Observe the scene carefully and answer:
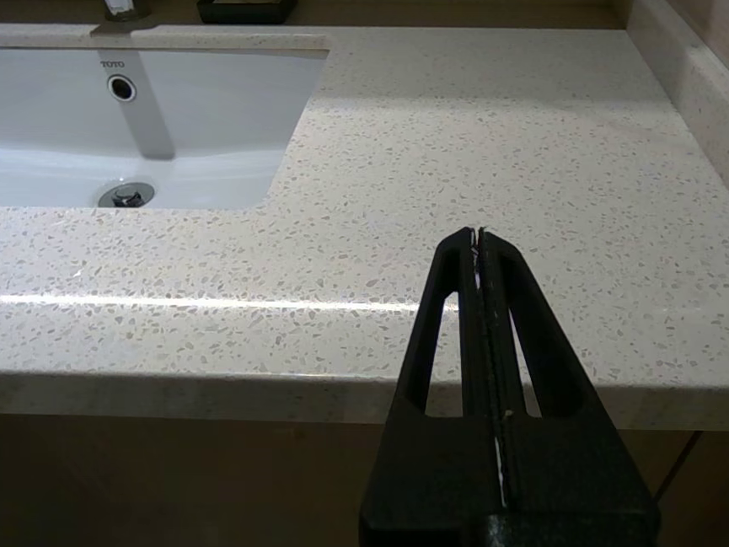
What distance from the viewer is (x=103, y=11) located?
64.4 cm

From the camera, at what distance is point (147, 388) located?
26.7cm

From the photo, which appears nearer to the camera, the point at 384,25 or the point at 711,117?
the point at 711,117

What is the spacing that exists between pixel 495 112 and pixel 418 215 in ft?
0.46

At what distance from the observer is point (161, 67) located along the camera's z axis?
0.60 metres

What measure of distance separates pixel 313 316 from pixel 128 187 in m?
0.45

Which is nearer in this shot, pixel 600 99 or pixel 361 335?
pixel 361 335

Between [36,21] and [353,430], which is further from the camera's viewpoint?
[36,21]

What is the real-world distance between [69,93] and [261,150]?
21.6cm

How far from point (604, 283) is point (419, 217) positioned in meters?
0.11

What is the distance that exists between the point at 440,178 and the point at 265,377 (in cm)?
17.3

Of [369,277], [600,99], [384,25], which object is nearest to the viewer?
[369,277]

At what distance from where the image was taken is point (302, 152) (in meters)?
0.39

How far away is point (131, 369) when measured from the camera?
264 mm

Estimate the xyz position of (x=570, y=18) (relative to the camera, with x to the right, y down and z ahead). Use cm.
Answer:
(21.5, -26.7, 53.8)

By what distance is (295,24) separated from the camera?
580mm

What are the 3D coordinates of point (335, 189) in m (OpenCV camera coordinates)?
(-0.018, -0.054, 0.354)

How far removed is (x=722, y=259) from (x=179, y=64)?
55.0 centimetres

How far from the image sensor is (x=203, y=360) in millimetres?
262

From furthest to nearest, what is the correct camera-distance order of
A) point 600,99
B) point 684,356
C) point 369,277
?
point 600,99
point 369,277
point 684,356

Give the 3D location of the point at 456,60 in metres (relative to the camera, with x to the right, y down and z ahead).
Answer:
(0.084, -0.194, 0.484)

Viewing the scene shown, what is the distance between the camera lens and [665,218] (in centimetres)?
29.8

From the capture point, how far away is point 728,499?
297 millimetres
